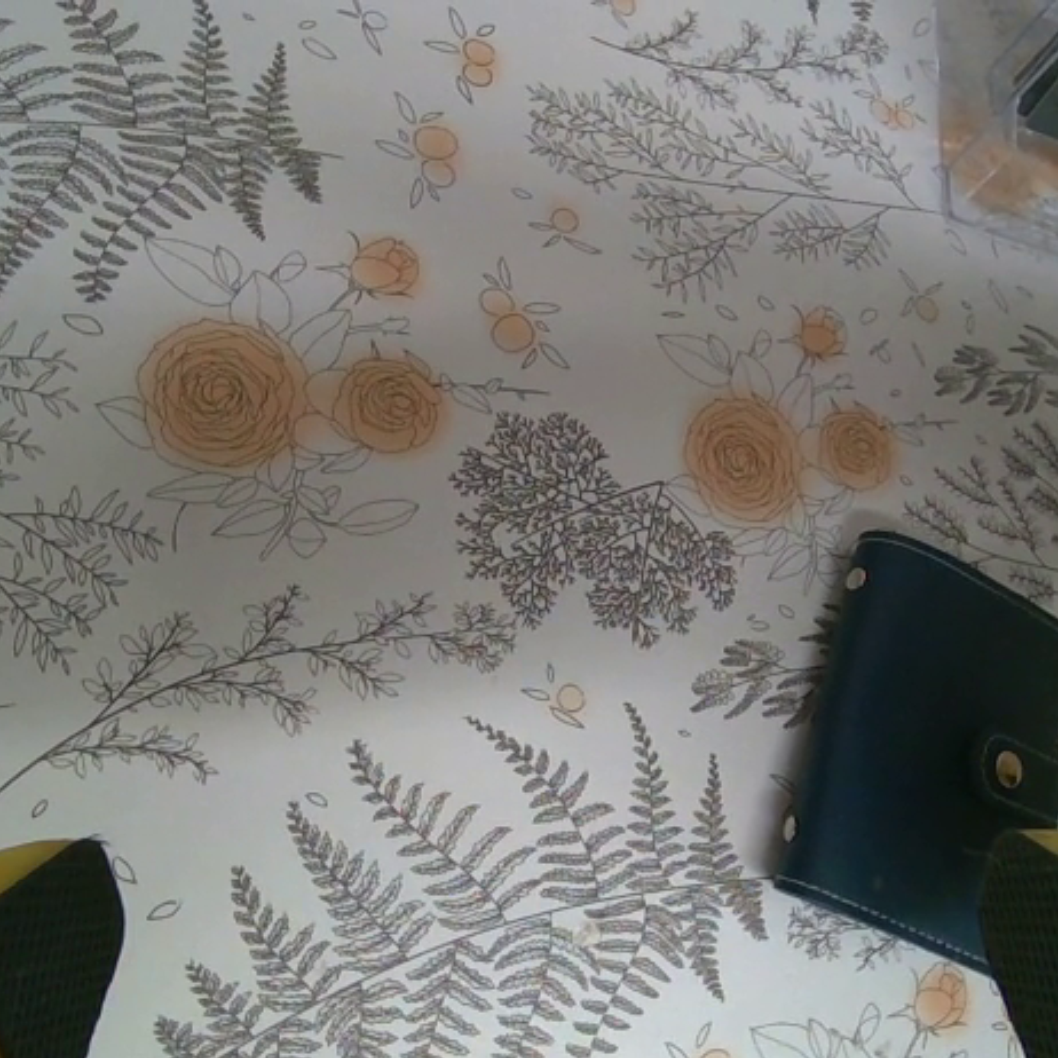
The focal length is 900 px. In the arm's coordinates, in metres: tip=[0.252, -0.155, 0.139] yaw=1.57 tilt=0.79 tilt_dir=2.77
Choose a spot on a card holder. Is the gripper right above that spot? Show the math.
Card holder: pixel (937, 733)
Where the gripper would land: (361, 834)
Gap right in the picture ≈ 0.152 m
Gap up in the picture ≈ 0.022 m
Picture right, in the arm's axes = (cos(yaw), sin(yaw)) = (cos(1.57), sin(1.57)) = (0.001, 1.000)
Picture up, in the arm's axes = (-sin(yaw), cos(yaw)) = (-1.000, 0.001)
Move = gap right * picture right + gap up * picture up = 0.152 * (0.001, 1.000) + 0.022 * (-1.000, 0.001) = (-0.022, 0.152) m
Goal = tip + move = (0.252, -0.155) + (-0.022, 0.152) = (0.230, -0.003) m
Distance to move = sqrt((-0.022)^2 + 0.152^2) = 0.154 m
Lined up (within 0.02 m)? 0.154 >= 0.02, so no
